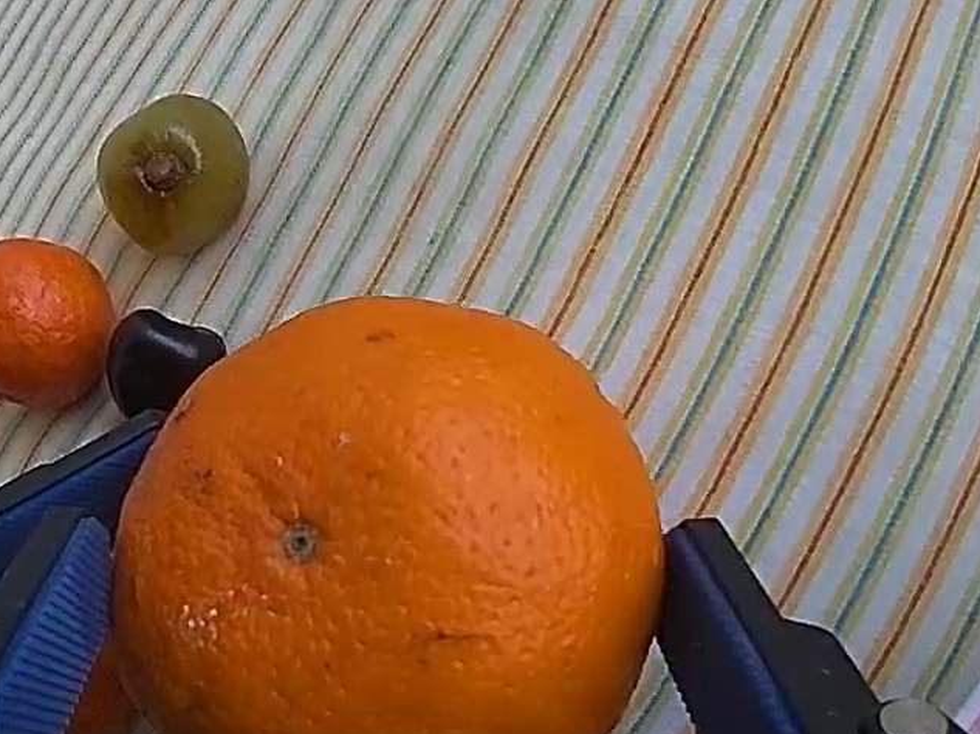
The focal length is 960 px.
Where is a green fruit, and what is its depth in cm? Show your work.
Position in the image: (175, 174)
Endpoints: (113, 221), (239, 129)
Size in the image = sqrt((239 - 113)**2 + (221 - 129)**2) = 156 px
Physical size ~ 3.3 cm
Depth = focal length * physical size / size in the image = 960 * 3.3 / 156 = 20.3 cm
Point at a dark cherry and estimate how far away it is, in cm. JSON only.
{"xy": [160, 355], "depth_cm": 18.2}
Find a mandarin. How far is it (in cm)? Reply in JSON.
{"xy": [28, 321], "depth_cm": 18.5}
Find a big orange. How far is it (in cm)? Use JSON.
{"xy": [412, 452], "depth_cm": 10.1}
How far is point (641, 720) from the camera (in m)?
0.134
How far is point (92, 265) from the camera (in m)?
0.200
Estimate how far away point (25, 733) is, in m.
0.082
